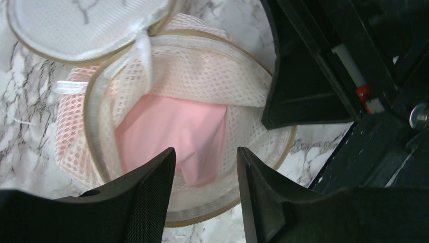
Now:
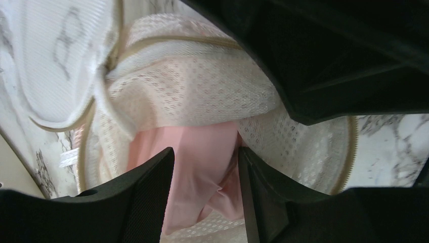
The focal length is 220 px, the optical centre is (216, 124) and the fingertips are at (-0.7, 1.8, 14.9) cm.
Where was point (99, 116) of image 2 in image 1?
[131, 64]
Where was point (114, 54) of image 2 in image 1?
[156, 26]
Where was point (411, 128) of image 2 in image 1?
[313, 156]
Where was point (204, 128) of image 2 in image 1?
[204, 105]
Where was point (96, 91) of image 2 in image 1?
[141, 45]
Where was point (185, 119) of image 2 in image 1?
[197, 93]
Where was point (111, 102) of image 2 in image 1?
[152, 58]
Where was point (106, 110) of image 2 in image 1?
[147, 62]
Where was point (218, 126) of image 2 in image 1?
[215, 106]
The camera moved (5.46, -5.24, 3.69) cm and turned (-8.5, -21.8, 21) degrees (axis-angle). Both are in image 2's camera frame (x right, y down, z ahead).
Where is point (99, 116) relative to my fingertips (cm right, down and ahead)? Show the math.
Match in image 1: (131, 64)
Lens distortion: small
With the camera's turn undone = (131, 64) rotated by (8.5, 21.8, -21) degrees = (195, 53)
Shift in x = 195 − 99 = 96 px
Pixels from centre = 195 − 216 = -21 px
Depth = (focal length × move right − pixels from centre × move ahead) / shift = (220 × 5.46 − (-21) × 3.69) / 96 = (1201.2 − (-77.49)) / 96 = 1278.69 / 96 = 13.3 cm
Right of the camera = (x − centre x) × depth / focal length = (99 − 216) × 13.3 / 220 = -7.1 cm
Down from the camera = (y − centre y) × depth / focal length = (116 − 124) × 13.3 / 220 = -0.5 cm
Offset = (right, down, depth) − fingertips = (-7.1, -0.5, 13.3) − (-0.7, 1.8, 14.9) = (-6.4, -2.3, -1.6) cm
Would the fingertips close on that exact spot? no
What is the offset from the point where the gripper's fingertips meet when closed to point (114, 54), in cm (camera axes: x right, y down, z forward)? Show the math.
Match in image 1: (156, 26)
Lens distortion: small
With the camera's turn undone = (156, 26) rotated by (8.5, 21.8, -21) degrees = (201, 6)
Shift in x = 201 − 114 = 87 px
Pixels from centre = 201 − 216 = -15 px
Depth = (focal length × move right − pixels from centre × move ahead) / shift = (220 × 5.46 − (-15) × 3.69) / 87 = (1201.2 − (-55.35)) / 87 = 1256.55 / 87 = 14.4 cm
Right of the camera = (x − centre x) × depth / focal length = (114 − 216) × 14.4 / 220 = -6.7 cm
Down from the camera = (y − centre y) × depth / focal length = (54 − 124) × 14.4 / 220 = -4.6 cm
Offset = (right, down, depth) − fingertips = (-6.7, -4.6, 14.4) − (-0.7, 1.8, 14.9) = (-6.0, -6.4, -0.5) cm
Would the fingertips close on that exact spot? no
